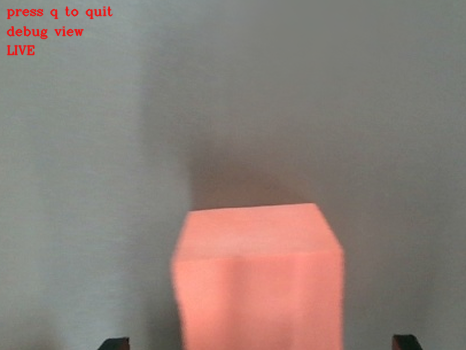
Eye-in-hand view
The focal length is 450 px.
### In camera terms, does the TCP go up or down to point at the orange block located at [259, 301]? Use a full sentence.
In image space, the end effector points at the orange block located at [259, 301] after moving up.

